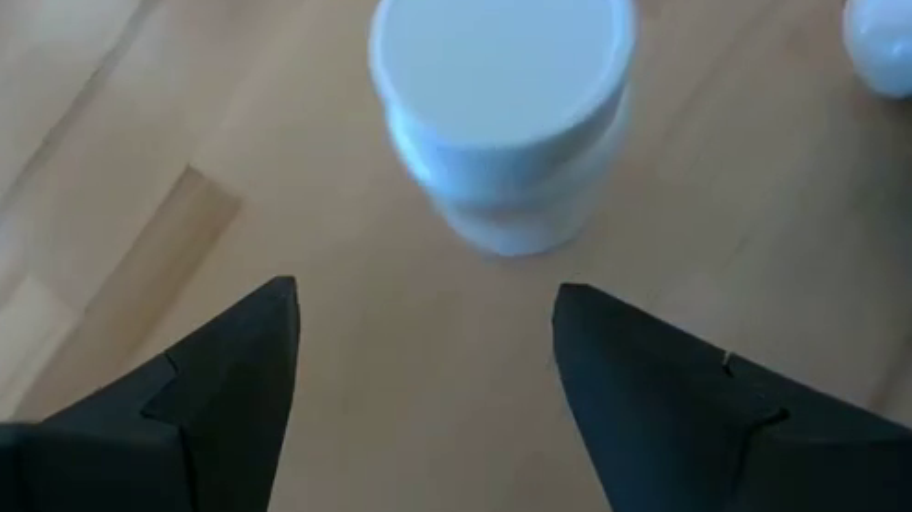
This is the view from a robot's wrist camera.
> What's the distance to the upright white pill bottle near (503, 72) from the camera position? Reply in plain English.
The depth is 3.1 inches.
> Gripper needs to face the upright white pill bottle near (503, 72). What's the shift across and up/down? Reply in plain English.
Just 0.3 inches to the right and 1.7 inches up.
